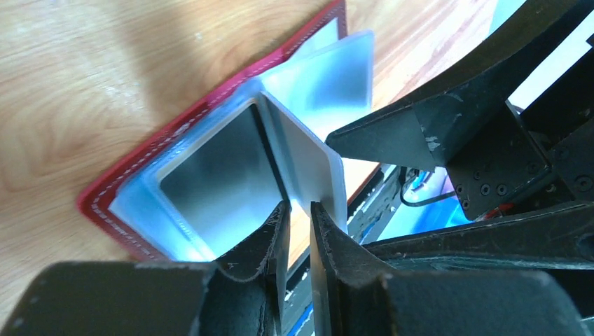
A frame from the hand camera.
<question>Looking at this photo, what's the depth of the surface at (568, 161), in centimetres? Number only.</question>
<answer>11.8</answer>
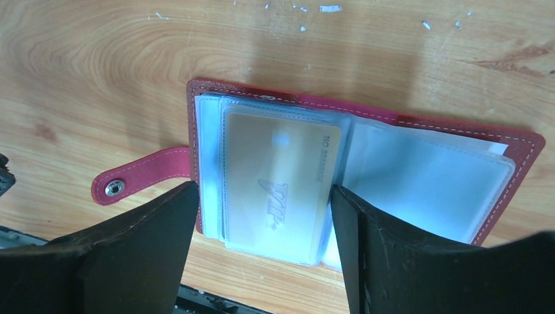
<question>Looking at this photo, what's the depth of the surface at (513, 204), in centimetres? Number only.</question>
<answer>13.1</answer>
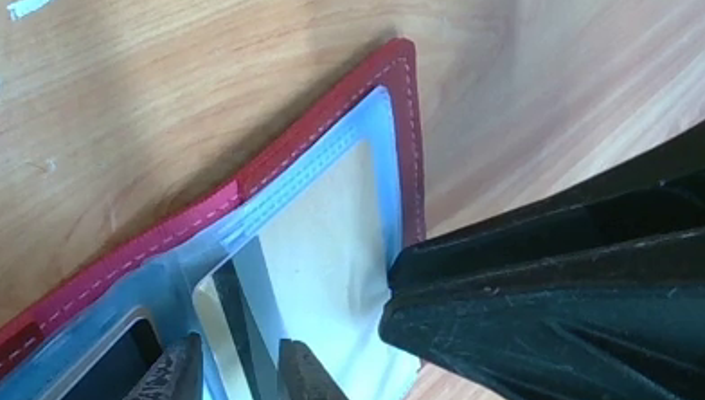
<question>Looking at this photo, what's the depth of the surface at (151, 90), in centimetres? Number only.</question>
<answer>12.9</answer>
